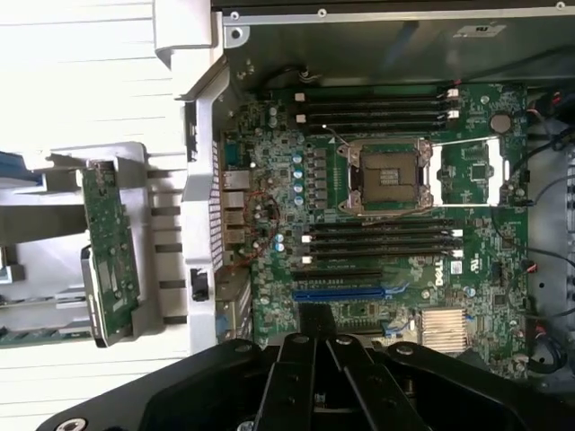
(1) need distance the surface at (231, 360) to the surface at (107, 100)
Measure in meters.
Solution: 0.372 m
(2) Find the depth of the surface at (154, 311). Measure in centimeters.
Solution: 37.7 cm
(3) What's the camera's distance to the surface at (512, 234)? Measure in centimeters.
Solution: 35.9 cm
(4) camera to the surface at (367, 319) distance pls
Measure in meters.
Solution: 0.366 m
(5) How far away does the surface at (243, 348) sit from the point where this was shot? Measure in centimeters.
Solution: 10.4 cm
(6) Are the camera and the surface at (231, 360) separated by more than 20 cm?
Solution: Nope
